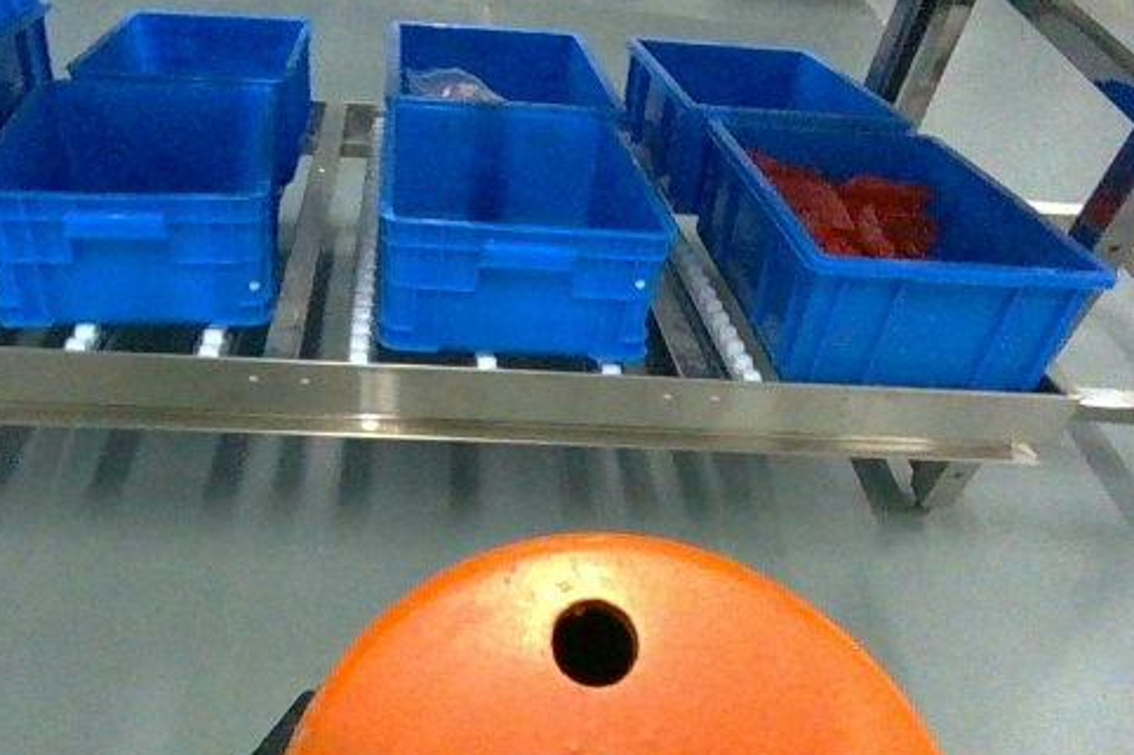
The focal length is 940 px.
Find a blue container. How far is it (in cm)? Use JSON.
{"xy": [514, 283], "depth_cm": 104.8}
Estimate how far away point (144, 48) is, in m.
1.696
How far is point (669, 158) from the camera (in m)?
1.511
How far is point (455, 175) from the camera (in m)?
1.389
